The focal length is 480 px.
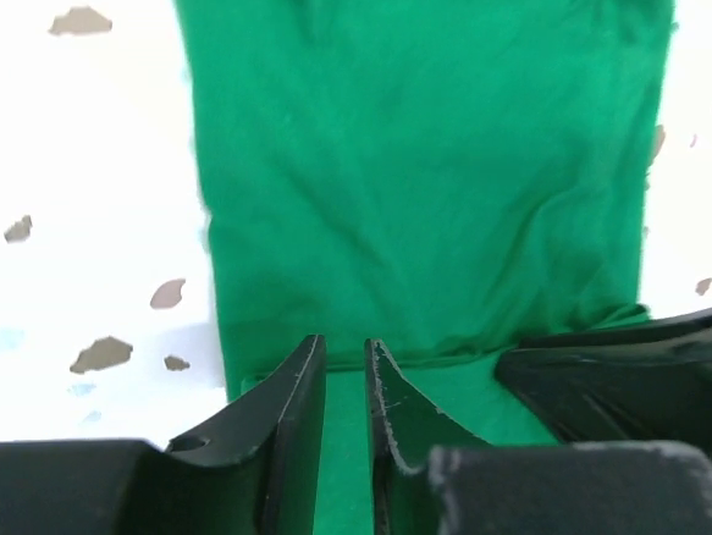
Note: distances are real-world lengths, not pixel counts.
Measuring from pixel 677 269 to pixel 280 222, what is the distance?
0.795ft

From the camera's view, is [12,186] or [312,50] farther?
[312,50]

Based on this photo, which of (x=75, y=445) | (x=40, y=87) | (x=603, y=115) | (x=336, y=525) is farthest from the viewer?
(x=603, y=115)

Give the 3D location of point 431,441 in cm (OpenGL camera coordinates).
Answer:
(1.2, -2.7, -7.2)

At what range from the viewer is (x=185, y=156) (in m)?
0.166

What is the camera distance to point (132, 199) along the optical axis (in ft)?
0.530

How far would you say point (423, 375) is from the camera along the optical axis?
204 mm

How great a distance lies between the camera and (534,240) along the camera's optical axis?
0.706ft

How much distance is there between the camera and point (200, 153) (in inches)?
6.52

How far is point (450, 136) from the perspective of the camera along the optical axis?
19.4cm

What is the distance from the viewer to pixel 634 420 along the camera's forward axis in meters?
0.158

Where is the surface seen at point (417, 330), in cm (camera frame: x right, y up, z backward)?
(2.6, -2.6, -19.9)

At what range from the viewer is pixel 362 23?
6.78 inches

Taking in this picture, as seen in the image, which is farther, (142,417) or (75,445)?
(142,417)

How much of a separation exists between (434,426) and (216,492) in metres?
0.043

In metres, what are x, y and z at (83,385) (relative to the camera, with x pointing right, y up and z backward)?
(-0.092, -0.040, -0.162)

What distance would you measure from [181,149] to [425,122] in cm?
9.3

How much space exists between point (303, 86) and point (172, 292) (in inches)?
3.40

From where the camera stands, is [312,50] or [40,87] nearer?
[40,87]

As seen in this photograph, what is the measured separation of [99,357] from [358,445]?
103 millimetres

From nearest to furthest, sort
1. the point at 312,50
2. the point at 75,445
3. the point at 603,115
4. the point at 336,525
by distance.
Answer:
the point at 75,445
the point at 312,50
the point at 336,525
the point at 603,115

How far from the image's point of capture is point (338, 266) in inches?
7.15

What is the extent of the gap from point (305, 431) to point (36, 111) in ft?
0.435
